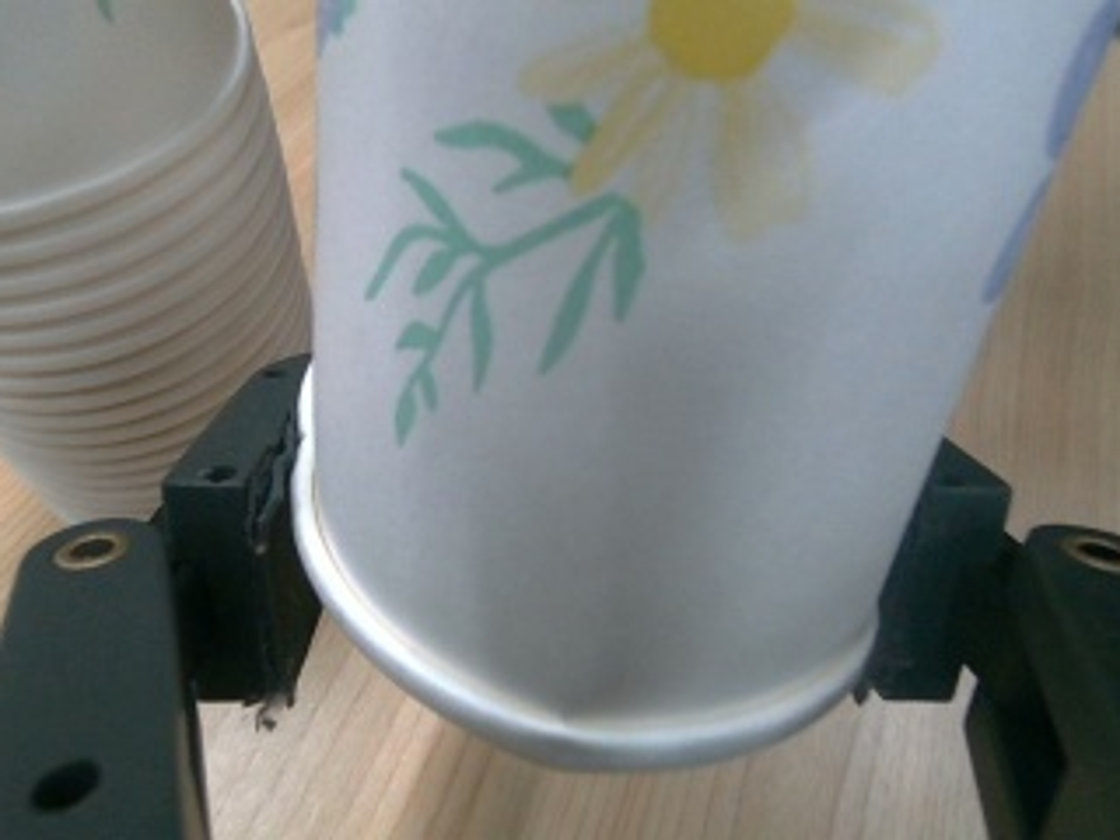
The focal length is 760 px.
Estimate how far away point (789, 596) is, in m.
0.063
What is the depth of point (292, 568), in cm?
8.5
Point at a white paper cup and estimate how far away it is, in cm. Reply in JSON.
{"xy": [670, 229], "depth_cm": 4.7}
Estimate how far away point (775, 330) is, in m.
0.050
